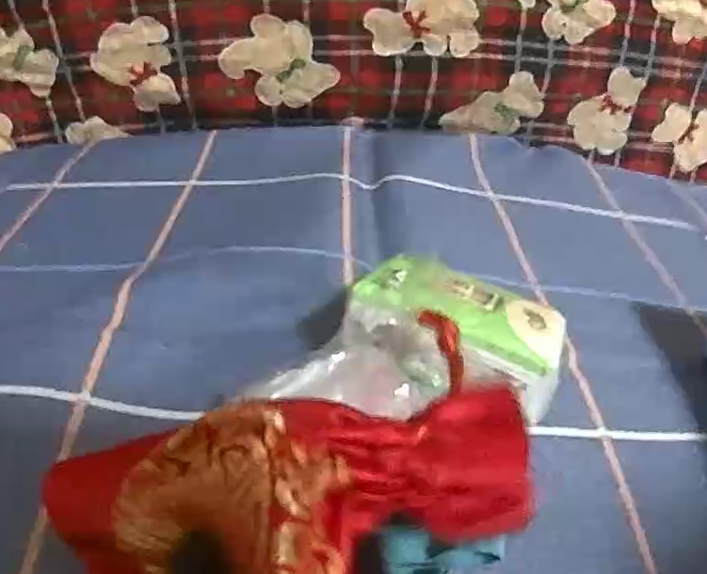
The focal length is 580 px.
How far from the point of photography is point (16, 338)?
7.88 inches

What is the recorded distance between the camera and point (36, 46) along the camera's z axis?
1.105 ft

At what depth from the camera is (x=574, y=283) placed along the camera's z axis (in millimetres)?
266

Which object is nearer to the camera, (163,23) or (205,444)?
(205,444)

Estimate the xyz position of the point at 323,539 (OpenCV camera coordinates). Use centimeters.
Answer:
(-0.5, 4.5, 9.6)

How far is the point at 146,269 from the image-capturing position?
0.244 metres

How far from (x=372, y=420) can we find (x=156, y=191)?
246mm

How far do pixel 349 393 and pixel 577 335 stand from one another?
129mm

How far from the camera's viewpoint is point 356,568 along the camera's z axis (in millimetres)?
95

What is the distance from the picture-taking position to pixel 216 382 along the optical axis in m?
0.186

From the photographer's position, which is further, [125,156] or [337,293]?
[125,156]

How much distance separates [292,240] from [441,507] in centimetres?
18.0

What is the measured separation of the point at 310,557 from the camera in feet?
0.305

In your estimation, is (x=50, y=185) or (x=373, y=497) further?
(x=50, y=185)

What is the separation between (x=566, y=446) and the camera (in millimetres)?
179

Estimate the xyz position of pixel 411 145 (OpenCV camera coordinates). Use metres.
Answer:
(0.041, -0.097, 0.383)

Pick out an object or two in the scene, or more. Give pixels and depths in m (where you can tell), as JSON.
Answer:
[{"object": "green tissue pack", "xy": [467, 320]}, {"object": "clear plastic bag", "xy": [373, 367]}, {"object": "teal cloth", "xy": [439, 560], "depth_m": 0.119}]

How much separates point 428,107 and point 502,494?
13.19 inches
